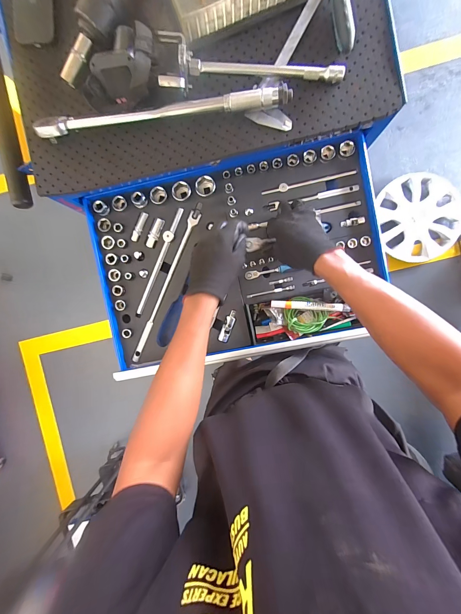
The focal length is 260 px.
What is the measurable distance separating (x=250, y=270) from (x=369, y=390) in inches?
15.24

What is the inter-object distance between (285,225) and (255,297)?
0.540ft

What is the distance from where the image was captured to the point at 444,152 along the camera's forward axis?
4.431 ft

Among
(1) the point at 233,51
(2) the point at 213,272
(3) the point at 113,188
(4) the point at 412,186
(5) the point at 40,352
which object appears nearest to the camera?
(2) the point at 213,272

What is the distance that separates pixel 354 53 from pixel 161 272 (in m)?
0.531

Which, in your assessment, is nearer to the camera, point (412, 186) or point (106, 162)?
point (106, 162)

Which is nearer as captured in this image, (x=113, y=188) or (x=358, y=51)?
(x=358, y=51)

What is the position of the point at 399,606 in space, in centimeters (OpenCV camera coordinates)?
(5.9, 10.4, 9.2)

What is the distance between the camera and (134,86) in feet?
1.459

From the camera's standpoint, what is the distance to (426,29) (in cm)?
129.4

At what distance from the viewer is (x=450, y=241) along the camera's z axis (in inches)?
51.73

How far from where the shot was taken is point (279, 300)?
0.566m

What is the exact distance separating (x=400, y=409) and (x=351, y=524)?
1.782ft

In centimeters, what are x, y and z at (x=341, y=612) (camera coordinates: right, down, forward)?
(3.9, 10.8, 9.3)

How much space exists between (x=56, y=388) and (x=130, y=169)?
1582 mm

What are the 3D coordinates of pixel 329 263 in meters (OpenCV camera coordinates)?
(0.158, -0.070, 0.421)

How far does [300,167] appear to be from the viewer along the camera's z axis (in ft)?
1.818

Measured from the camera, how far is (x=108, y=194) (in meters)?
0.578

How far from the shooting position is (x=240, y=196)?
56.7 cm

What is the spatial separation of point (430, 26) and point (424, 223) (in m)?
0.957

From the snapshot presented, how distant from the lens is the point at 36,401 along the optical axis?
153.5 cm

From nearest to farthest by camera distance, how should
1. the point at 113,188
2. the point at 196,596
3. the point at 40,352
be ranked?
the point at 196,596, the point at 113,188, the point at 40,352

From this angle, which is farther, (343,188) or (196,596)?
(343,188)
